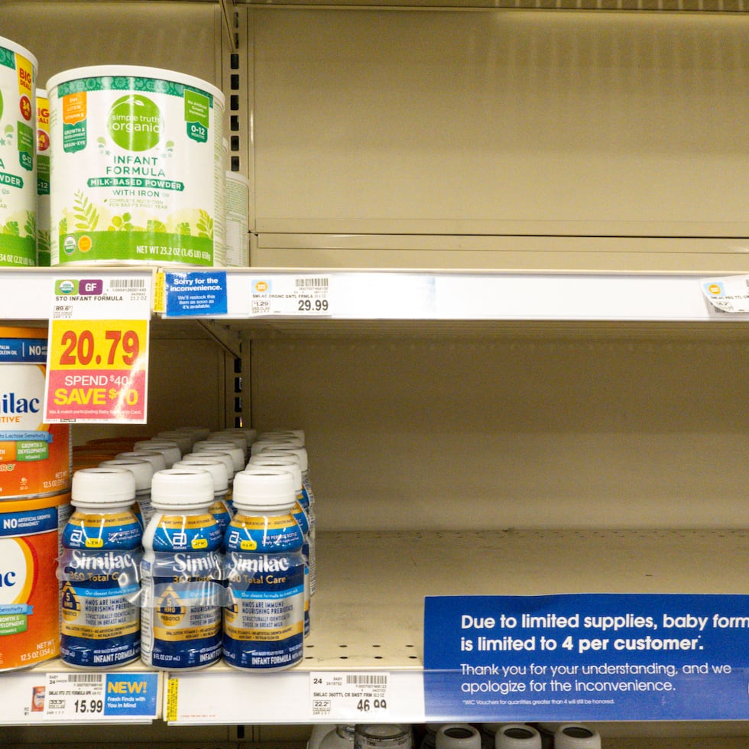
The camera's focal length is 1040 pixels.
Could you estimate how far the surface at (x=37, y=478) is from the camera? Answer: About 73.0 centimetres.
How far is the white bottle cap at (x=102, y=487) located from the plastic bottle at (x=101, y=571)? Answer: About 5.6 centimetres.
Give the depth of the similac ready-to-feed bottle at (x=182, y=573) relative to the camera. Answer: About 70.7 centimetres.
